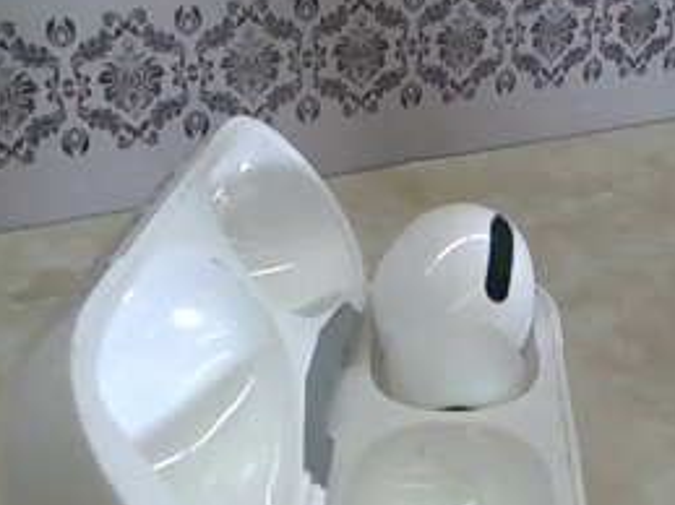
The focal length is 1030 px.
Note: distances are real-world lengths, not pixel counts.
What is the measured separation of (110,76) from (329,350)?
0.439m

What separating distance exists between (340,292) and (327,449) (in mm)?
23

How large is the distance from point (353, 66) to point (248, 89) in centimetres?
5.8

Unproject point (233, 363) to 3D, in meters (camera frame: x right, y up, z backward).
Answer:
(-0.007, -0.008, -0.076)

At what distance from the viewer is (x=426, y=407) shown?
85 millimetres

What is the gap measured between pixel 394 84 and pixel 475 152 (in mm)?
72

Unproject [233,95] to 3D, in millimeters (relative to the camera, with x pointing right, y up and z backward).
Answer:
(-52, 81, -529)

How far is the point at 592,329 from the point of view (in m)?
0.452

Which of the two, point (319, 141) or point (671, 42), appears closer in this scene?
point (319, 141)

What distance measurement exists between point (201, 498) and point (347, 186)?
1.637 feet

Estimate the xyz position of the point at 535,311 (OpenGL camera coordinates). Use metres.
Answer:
(0.019, -0.006, -0.097)

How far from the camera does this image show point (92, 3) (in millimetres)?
482

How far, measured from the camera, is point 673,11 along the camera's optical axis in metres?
0.604

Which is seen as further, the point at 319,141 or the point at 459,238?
the point at 319,141

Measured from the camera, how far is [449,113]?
0.581 metres

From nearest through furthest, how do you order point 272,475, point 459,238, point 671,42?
point 272,475 → point 459,238 → point 671,42

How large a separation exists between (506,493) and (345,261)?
0.115 feet

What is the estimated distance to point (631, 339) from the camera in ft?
1.459

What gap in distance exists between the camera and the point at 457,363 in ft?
0.284

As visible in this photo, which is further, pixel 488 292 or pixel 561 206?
pixel 561 206

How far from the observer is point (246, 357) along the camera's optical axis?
77mm

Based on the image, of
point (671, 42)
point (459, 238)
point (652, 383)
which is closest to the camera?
point (459, 238)

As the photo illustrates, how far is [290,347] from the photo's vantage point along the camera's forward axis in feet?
0.269
